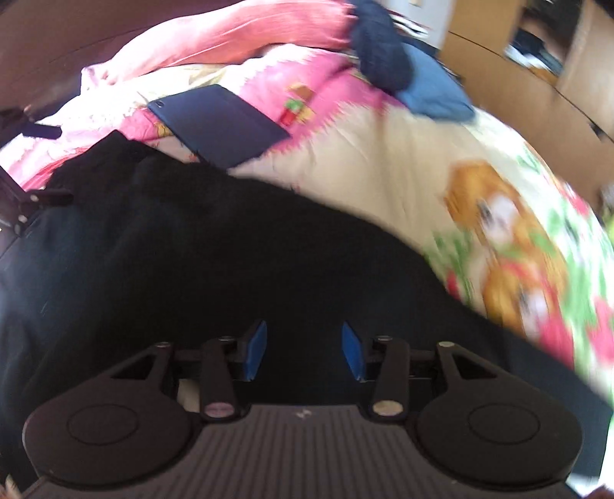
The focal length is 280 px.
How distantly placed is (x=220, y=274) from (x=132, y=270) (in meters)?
0.076

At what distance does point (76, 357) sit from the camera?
0.510 feet

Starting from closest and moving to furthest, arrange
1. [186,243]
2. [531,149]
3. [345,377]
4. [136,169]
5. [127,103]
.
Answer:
[345,377] → [186,243] → [136,169] → [127,103] → [531,149]

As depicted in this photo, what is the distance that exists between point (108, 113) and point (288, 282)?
42.5 centimetres

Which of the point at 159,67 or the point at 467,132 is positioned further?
the point at 467,132

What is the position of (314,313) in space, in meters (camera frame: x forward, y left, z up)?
(0.215, -0.009, -0.043)

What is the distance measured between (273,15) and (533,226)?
0.579 m

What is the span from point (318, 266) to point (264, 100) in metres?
0.374

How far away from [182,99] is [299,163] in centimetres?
28.1

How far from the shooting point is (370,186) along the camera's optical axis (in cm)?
31.9

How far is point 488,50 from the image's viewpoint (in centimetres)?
114.5

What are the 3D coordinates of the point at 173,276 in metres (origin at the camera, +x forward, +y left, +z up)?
(0.209, 0.101, -0.016)

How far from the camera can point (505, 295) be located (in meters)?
0.267

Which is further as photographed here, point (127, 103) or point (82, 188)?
point (127, 103)

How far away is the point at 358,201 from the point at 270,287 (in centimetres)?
14.7

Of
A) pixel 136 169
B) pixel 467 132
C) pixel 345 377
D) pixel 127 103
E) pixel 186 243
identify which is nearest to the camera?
pixel 345 377

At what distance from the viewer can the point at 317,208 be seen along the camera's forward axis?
27.2 cm

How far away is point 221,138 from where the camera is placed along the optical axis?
1.288 ft

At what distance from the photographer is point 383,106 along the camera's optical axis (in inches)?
18.47

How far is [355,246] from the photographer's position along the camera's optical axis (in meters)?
0.248

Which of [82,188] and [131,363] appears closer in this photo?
[131,363]

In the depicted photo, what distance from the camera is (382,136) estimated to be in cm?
39.6

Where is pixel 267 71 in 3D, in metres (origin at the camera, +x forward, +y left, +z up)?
(0.468, 0.067, 0.357)
